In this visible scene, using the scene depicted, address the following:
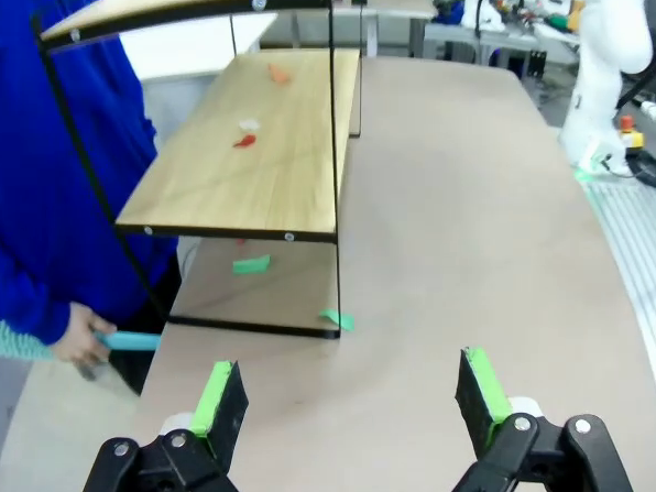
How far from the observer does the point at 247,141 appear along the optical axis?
39.1 cm

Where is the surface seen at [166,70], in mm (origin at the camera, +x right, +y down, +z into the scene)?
(-457, -498, 997)

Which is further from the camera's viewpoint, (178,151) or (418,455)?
(178,151)

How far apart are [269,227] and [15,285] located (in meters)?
0.375

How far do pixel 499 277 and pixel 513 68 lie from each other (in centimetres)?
231.2

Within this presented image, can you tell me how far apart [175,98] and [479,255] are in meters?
1.006

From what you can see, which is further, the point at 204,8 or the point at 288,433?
the point at 288,433

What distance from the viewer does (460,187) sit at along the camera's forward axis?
587 millimetres

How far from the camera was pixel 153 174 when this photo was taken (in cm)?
36.9

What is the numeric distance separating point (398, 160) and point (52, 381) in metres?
1.484

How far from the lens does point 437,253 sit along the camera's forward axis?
498 millimetres

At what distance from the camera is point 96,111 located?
1.536 feet

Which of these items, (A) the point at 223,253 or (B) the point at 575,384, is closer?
(B) the point at 575,384

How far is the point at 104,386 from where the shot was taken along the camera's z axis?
1.230m

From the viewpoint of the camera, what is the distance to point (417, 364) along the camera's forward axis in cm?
39.6

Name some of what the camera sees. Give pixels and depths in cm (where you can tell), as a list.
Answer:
- green scrap (337, 319)
- shelf (253, 151): 38.2 cm

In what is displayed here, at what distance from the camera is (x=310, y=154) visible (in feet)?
1.233

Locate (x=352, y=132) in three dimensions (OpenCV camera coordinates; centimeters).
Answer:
(4.5, -20.4, 70.0)
